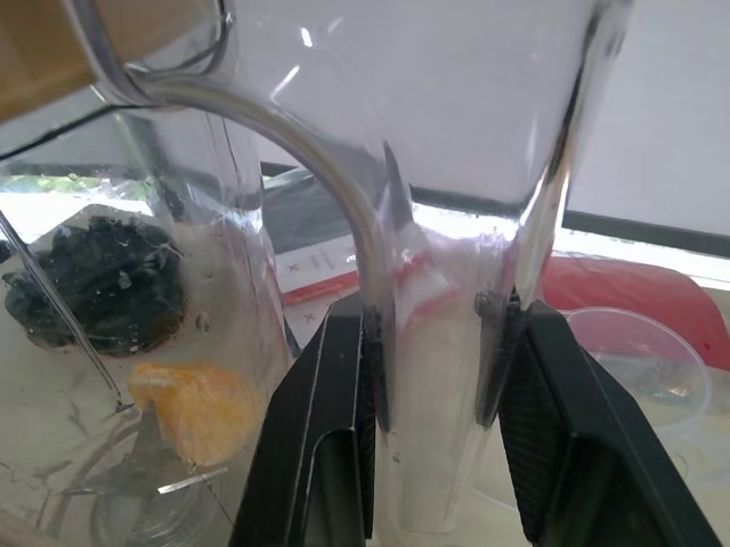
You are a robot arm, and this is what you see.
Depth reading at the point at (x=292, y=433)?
About 0.057 metres.
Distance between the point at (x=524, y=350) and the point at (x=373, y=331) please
About 0.024 metres.
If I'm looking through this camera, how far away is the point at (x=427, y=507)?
About 0.104 metres.
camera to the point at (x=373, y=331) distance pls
About 0.074 metres.
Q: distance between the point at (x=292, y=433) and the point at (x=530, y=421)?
About 0.035 metres.
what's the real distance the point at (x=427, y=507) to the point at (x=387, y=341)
About 0.053 metres.
